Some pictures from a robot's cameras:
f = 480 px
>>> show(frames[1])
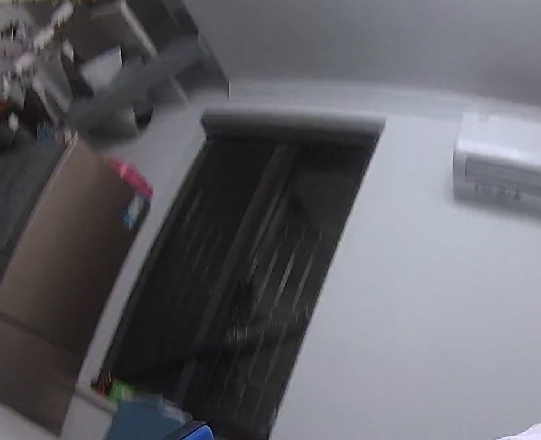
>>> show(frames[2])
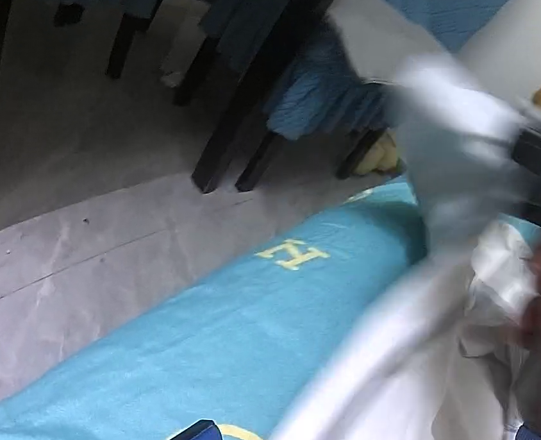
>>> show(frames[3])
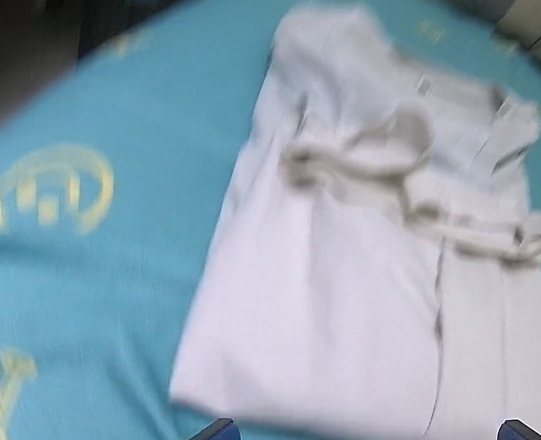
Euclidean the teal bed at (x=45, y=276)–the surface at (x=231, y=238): 10 centimeters
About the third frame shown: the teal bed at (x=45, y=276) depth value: 23 centimeters
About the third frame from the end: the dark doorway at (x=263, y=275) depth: 189 centimeters
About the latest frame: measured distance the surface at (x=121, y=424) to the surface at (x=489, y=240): 28 centimeters
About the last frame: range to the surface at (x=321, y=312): 24 centimeters
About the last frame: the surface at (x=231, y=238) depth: 27 centimeters
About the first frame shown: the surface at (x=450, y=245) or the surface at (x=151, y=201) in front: the surface at (x=450, y=245)
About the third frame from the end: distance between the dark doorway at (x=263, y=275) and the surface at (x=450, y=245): 74 centimeters
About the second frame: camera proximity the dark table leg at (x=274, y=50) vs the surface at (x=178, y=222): the dark table leg at (x=274, y=50)
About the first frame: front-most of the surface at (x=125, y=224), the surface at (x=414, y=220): the surface at (x=414, y=220)
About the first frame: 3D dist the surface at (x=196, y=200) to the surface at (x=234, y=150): 30 centimeters
